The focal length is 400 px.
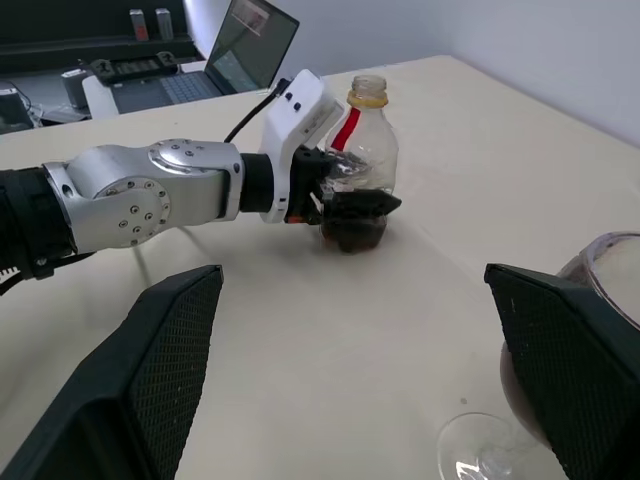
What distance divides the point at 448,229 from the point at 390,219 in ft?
0.208

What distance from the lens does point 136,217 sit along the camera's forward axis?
0.262 metres

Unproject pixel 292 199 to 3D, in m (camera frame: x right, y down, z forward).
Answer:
(-0.019, -0.032, 0.326)

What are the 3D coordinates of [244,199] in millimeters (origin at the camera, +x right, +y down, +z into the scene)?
(-57, -31, 315)

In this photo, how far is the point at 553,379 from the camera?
0.075 metres

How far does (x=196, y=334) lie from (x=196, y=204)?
0.225 m

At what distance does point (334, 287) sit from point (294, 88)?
0.564ft

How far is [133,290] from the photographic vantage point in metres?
0.338

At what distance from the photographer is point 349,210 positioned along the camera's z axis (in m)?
0.344

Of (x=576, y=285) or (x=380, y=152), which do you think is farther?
(x=380, y=152)

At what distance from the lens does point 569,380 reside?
0.070 metres

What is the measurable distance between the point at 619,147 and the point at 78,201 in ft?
2.373

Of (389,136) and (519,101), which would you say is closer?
(389,136)

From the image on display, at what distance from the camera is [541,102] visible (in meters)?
0.705

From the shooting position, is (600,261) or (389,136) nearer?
(600,261)

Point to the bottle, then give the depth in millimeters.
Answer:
(361, 165), 329 millimeters

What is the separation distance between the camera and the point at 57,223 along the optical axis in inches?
9.25

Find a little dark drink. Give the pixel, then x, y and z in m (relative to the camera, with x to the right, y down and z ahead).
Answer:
(353,231), at (0.035, -0.007, 0.363)

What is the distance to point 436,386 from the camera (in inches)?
11.45
